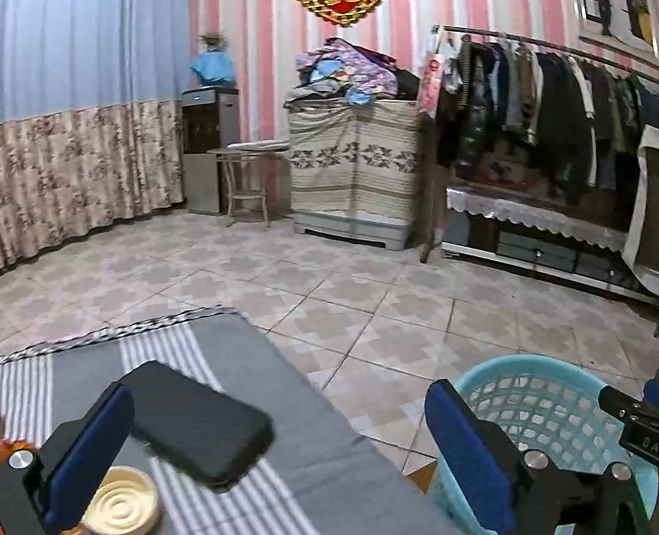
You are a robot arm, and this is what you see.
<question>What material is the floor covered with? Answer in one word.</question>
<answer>Tile</answer>
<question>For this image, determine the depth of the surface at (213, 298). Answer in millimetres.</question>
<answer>The camera sees the surface at (213, 298) at a depth of 1485 mm.</answer>
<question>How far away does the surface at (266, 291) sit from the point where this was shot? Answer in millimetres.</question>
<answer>Along the camera's viewing axis, the surface at (266, 291) is 1576 mm out.</answer>
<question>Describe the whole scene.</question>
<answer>This is a room in a home with a pale patterned floor, pink and white striped wallpaper, and a curtain that is blue above and floral below. Clothes hang on a rack at the right, and more fabric is piled on a cloth-covered object by the back wall. In front, gripper parts with blue pads are seen near a grey striped cloth holding a black case, with a light blue plastic basket to the right.</answer>
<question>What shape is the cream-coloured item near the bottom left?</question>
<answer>It is round.</answer>
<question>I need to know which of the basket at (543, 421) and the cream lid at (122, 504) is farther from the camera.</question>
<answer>Ranking the basket at (543, 421) and the cream lid at (122, 504) by depth, the farther comes out as the basket.</answer>
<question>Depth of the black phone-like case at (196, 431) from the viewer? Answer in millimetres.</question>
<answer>Looking through the camera, the black phone-like case at (196, 431) is about 250 mm away.</answer>
